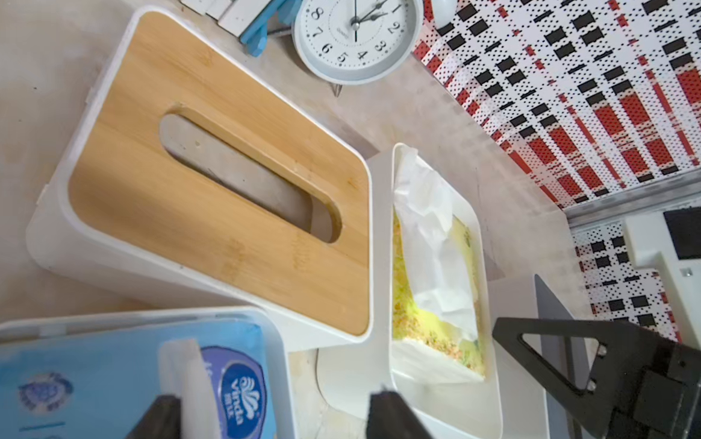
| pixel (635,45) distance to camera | 63.1 cm |
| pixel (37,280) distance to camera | 15.9 cm |
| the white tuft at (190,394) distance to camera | 8.8 cm |
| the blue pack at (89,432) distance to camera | 11.5 cm |
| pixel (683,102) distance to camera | 70.9 cm |
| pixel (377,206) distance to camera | 28.9 cm |
